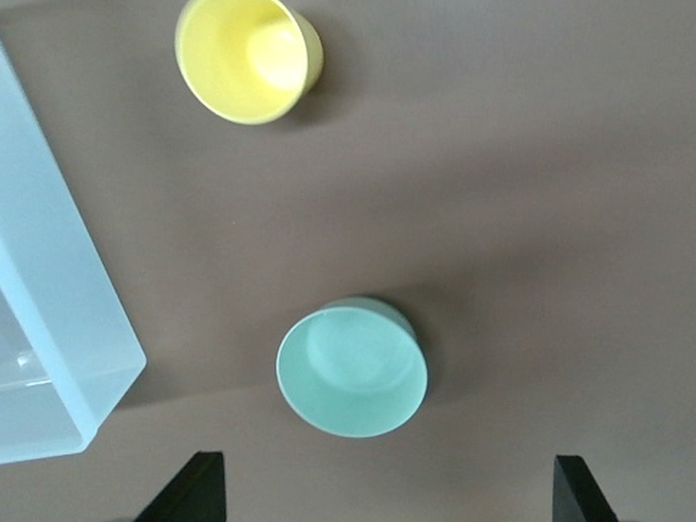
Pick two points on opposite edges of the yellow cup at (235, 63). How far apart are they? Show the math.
Actual span ≈ 8.2 cm
Edge pixels: (204, 106), (281, 2)
Span in pixels = √((281 - 204)² + (106 - 2)²) = 129 px
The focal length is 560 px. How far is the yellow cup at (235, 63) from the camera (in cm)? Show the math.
Depth = focal length × actual span / span in pixels = 560 × 8.2 / 129 = 35.6 cm
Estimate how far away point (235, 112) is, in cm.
34.5
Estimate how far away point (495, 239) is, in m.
0.435
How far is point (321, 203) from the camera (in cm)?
43.4
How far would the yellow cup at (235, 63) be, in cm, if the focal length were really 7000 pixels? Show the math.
Depth = focal length × actual span / span in pixels = 7000 × 8.2 / 129 = 445.0 cm
